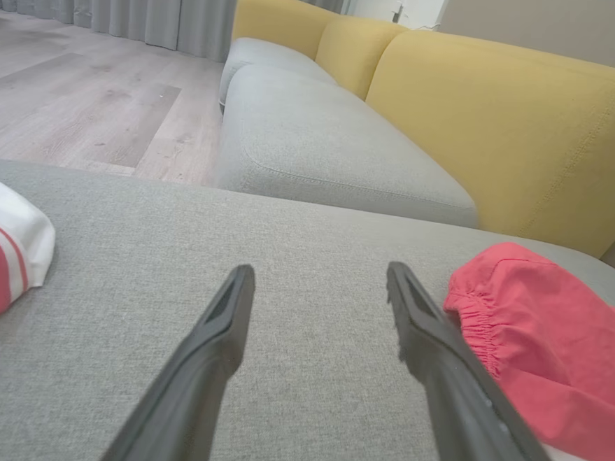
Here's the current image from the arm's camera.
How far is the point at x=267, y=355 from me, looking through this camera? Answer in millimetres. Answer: 216mm
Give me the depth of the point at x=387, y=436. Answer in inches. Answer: 7.5in
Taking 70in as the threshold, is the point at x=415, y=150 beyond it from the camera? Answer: no
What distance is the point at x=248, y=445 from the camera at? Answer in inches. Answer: 6.7in
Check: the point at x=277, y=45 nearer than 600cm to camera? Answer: yes
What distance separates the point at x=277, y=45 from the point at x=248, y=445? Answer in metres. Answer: 2.767m
